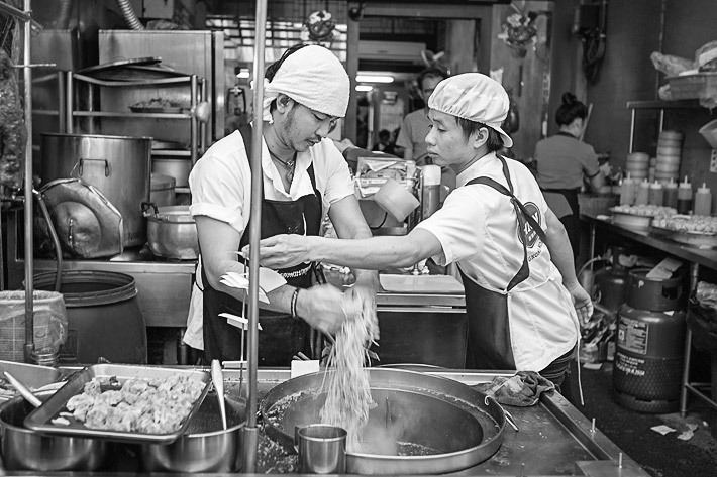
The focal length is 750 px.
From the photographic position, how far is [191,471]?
55.1 inches

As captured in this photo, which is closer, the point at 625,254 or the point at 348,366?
the point at 348,366

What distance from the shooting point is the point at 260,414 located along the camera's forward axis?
171cm

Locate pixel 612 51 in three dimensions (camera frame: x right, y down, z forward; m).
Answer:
(2.73, -2.01, 8.06)

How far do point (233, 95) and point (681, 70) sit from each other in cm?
472

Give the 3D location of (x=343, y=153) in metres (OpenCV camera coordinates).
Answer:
(-0.09, -0.51, 4.53)

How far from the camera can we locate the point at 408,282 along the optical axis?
11.8 feet

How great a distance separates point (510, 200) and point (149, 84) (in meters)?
3.38

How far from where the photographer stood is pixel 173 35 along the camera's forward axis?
571cm

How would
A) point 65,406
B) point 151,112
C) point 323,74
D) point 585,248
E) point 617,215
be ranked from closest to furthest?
point 65,406, point 323,74, point 151,112, point 617,215, point 585,248

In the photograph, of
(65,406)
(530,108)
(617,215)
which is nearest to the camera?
(65,406)

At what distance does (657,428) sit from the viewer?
15.1 feet

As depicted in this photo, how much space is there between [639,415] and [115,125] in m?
4.19

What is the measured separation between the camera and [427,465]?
4.83ft

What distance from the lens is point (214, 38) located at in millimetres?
5684

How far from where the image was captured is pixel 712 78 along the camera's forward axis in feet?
16.1

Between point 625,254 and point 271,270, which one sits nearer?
point 271,270

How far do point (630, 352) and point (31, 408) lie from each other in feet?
13.6

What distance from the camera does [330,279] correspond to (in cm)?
353

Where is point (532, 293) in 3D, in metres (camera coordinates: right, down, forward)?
(0.58, 0.19, 2.51)

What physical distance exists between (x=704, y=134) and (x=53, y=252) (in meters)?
4.42

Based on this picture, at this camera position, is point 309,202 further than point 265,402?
Yes

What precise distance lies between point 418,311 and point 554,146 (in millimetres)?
3728
